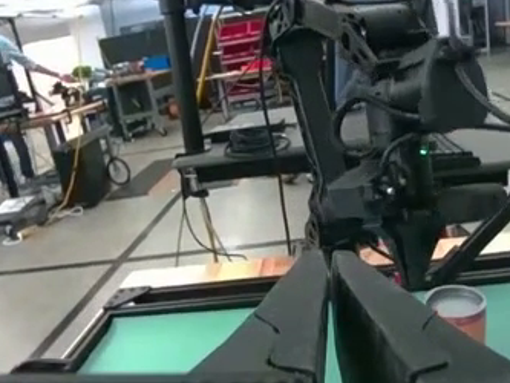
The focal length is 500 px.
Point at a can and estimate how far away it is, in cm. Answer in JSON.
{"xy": [457, 302], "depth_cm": 54.1}
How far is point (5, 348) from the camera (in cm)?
243.2
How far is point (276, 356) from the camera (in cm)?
6.2
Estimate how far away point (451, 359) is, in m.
0.061
